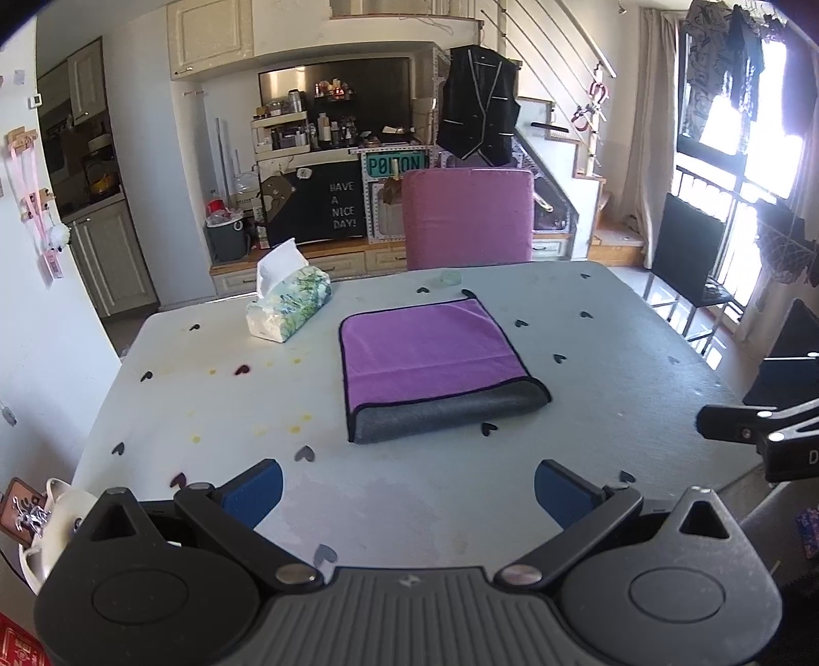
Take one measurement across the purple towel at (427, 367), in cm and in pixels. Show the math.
Real size ~ 30.0 cm
Opposite edges: (343, 384), (516, 351)
Size in the image = sqrt((516 - 343)**2 + (384 - 351)**2) = 176 px
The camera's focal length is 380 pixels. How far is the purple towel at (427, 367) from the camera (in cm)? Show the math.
Distance = focal length * real size / size in the image = 380 * 30.0 / 176 = 64.8 cm
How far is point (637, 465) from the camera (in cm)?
46.2
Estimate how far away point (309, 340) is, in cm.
69.6
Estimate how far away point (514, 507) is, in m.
0.43
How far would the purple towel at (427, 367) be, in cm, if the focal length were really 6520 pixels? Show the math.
Distance = focal length * real size / size in the image = 6520 * 30.0 / 176 = 1111.4 cm
